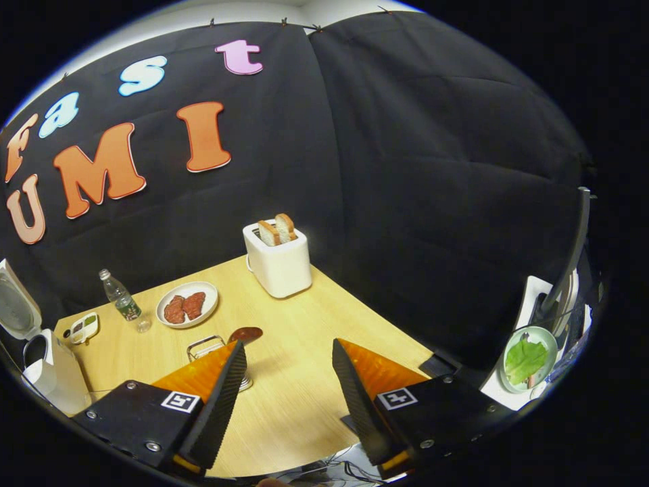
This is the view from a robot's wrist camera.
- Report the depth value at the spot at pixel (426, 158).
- 60.8 cm
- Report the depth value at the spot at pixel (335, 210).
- 103.4 cm
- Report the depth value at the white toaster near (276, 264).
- 48.5 cm
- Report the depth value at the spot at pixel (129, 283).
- 58.4 cm
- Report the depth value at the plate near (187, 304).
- 49.9 cm
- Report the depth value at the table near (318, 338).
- 41.5 cm
